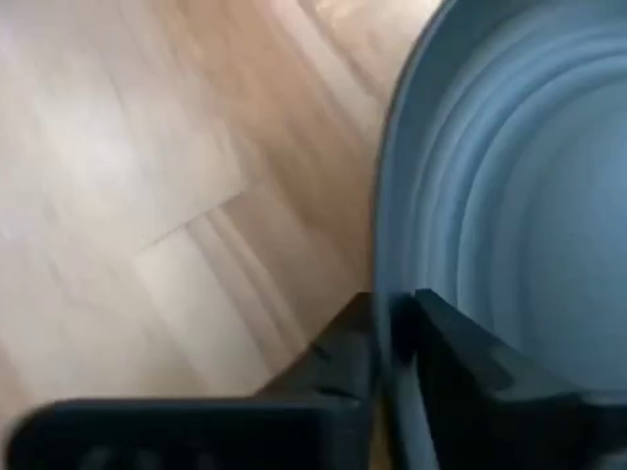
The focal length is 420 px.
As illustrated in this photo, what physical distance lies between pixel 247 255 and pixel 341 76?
2.65 inches

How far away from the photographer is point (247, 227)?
0.126 metres

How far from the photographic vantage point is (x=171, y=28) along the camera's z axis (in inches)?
5.59

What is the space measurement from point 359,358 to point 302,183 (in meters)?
0.072

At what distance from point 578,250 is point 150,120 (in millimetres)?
134

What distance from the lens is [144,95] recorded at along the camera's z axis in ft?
0.444

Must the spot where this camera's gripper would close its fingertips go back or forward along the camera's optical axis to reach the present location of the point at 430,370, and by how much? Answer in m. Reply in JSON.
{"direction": "back", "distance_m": 0.023}

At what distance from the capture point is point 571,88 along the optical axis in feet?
0.407

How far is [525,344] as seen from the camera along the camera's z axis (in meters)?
0.113

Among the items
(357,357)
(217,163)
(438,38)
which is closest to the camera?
(357,357)

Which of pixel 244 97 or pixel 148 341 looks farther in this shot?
pixel 244 97

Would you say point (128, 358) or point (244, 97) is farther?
point (244, 97)

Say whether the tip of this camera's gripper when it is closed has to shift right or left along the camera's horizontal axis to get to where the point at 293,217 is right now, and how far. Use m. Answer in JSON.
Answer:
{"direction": "left", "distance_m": 0.027}

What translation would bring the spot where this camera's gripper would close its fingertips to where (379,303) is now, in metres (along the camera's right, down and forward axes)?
(-0.007, -0.004, -0.014)

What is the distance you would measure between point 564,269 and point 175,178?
0.386 ft

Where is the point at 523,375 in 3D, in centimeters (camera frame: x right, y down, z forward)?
(3.2, 2.1, 6.1)

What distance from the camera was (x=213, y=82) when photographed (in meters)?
0.138

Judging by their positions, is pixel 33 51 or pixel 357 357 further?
pixel 33 51

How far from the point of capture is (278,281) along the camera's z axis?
12.3 centimetres

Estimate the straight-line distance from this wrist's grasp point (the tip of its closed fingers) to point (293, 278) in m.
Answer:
0.032

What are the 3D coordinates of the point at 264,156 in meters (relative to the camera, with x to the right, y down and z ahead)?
(-0.015, -0.024, 0.133)

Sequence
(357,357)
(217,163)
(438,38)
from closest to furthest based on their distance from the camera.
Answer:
1. (357,357)
2. (438,38)
3. (217,163)

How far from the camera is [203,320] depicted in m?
0.119

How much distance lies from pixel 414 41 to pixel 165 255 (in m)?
0.106

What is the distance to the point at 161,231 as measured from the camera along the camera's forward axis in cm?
12.5

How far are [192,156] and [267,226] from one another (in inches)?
1.23

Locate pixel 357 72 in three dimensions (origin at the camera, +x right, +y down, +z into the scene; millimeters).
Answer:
(15, -55, 142)
